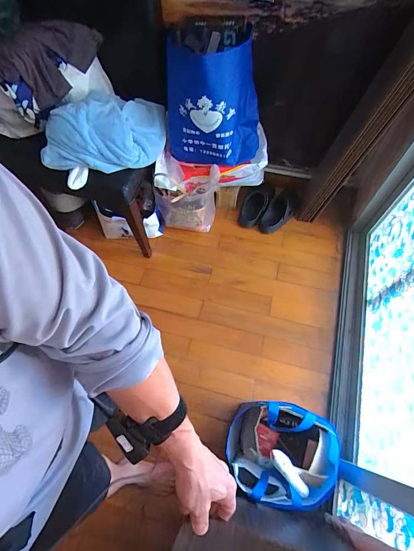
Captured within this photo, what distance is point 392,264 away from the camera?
115.6cm

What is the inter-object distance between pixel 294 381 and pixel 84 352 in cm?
111.6

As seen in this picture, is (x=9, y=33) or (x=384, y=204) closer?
(x=9, y=33)

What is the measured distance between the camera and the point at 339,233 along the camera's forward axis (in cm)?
154.0

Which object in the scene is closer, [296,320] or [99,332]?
[99,332]

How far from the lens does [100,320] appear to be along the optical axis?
0.30 meters

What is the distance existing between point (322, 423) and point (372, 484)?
0.19 m

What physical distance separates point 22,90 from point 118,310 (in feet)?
3.58

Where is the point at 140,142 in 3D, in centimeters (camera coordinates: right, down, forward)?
(-23.3, -46.6, 108.4)

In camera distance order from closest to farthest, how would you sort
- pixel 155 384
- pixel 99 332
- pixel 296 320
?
pixel 99 332 → pixel 155 384 → pixel 296 320

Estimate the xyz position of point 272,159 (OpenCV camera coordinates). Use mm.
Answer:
(322, -571, 1533)

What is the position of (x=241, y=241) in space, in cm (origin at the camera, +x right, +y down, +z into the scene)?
(16.6, -16.6, 151.1)

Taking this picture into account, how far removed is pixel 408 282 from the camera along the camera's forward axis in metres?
1.01

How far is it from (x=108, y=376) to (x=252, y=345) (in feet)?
3.52

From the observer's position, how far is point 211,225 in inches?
60.01

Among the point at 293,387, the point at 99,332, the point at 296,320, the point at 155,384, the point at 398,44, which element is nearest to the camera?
the point at 99,332

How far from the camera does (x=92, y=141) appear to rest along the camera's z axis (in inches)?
40.43

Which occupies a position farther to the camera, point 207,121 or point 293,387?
point 293,387

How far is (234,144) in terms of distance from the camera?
110.8 centimetres

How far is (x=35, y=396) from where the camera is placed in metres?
0.32

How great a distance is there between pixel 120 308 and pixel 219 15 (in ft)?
3.70

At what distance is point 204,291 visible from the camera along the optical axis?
1434mm

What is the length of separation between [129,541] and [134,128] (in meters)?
1.43
